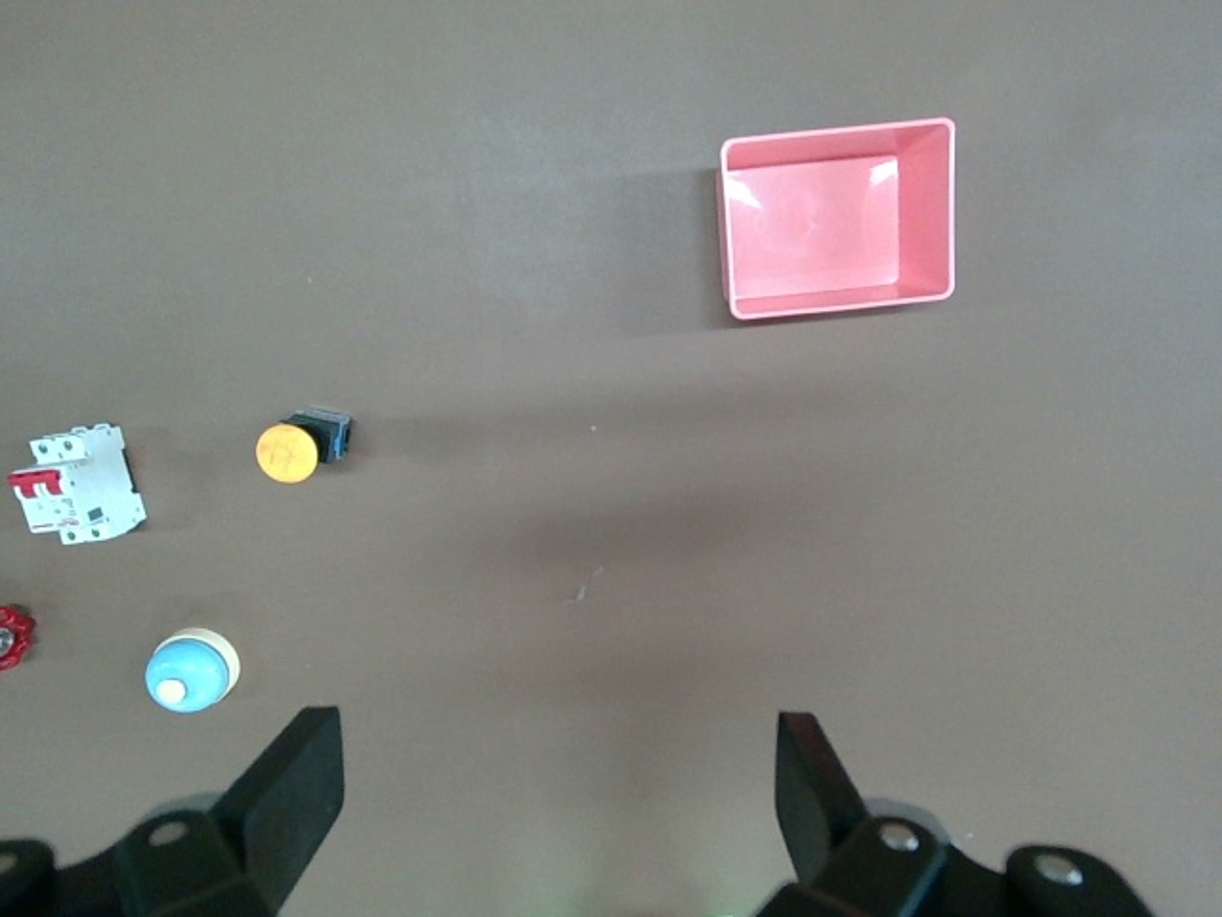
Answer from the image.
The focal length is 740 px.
Query: If the robot picked up the yellow cap located at (287,449), which horizontal direction would it need to carry it to reach the pink plastic bin located at (837,218)?
Result: right
Query: Direction in the image for moving the yellow cap located at (287,449) to the pink plastic bin located at (837,218)? Answer up or down.
Result: up
Query: If the fingers spread to 0.02 metres, is the yellow cap located at (287,449) too wide for them?
Result: yes
